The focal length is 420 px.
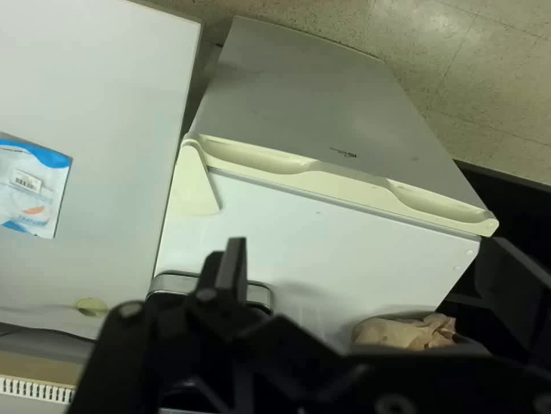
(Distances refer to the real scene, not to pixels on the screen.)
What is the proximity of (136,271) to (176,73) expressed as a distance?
0.44m

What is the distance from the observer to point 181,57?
63.7 cm

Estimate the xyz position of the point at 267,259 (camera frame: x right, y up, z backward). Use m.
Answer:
(-0.012, -0.082, -0.665)

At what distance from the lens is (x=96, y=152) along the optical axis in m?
0.73

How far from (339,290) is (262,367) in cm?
62.6

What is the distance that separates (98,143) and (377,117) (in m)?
0.52

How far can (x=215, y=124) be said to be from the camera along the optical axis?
1.973 feet

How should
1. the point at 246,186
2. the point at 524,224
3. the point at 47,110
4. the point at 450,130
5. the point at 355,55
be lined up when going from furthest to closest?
the point at 524,224
the point at 450,130
the point at 355,55
the point at 47,110
the point at 246,186

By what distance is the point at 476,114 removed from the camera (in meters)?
1.35

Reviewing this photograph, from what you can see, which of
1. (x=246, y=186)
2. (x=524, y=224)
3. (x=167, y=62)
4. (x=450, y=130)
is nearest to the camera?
(x=246, y=186)

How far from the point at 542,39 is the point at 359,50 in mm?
533

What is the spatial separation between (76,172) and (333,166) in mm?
466

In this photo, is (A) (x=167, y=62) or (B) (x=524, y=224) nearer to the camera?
(A) (x=167, y=62)

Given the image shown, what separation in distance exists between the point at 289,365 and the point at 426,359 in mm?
33

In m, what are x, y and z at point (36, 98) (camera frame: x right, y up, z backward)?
(-0.379, 0.173, -0.677)

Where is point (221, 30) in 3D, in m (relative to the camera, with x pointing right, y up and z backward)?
(-0.155, 0.511, -1.226)

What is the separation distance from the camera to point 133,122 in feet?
2.29

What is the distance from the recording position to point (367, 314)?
0.72m

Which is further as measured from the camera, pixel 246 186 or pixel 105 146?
pixel 105 146

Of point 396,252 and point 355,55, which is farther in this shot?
point 355,55

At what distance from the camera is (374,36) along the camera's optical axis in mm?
1227

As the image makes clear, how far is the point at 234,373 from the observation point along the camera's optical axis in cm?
10.1

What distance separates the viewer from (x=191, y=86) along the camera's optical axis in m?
0.73
